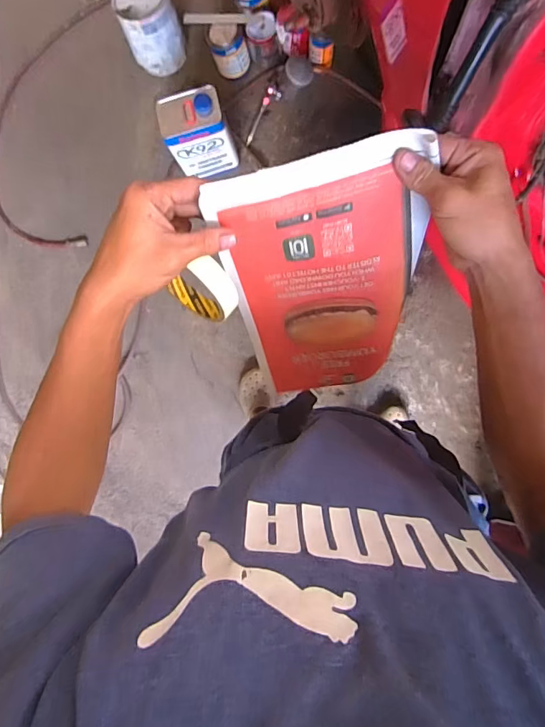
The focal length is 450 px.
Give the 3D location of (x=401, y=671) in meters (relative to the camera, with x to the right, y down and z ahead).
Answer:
(0.058, 0.138, 0.201)

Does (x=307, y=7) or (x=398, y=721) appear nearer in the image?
(x=398, y=721)

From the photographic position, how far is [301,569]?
24.9 cm

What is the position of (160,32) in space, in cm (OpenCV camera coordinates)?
(-34.5, -101.7, 137.9)

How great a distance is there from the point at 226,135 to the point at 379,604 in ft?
4.294

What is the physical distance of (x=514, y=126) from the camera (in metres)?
0.648

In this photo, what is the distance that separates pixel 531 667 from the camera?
211 mm

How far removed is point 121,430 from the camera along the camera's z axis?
4.812 ft

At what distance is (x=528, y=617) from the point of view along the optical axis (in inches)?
9.38

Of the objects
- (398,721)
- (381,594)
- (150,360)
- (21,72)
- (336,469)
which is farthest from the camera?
(21,72)

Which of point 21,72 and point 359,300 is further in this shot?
point 21,72

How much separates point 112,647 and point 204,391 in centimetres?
124.8

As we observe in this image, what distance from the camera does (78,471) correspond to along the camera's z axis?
36.8 cm

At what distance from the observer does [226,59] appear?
1.425 meters

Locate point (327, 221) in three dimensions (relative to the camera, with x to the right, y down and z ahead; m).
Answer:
(0.043, -0.111, 0.353)

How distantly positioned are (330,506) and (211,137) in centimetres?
121.4

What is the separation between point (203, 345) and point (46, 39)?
1339mm

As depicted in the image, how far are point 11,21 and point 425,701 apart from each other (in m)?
2.274

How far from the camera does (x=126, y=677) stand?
0.197 meters

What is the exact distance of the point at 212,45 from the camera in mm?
1388

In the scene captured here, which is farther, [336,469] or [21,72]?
[21,72]

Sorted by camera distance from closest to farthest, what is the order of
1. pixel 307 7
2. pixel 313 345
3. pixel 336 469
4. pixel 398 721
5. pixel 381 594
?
pixel 398 721
pixel 381 594
pixel 336 469
pixel 313 345
pixel 307 7

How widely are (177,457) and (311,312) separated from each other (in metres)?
1.141
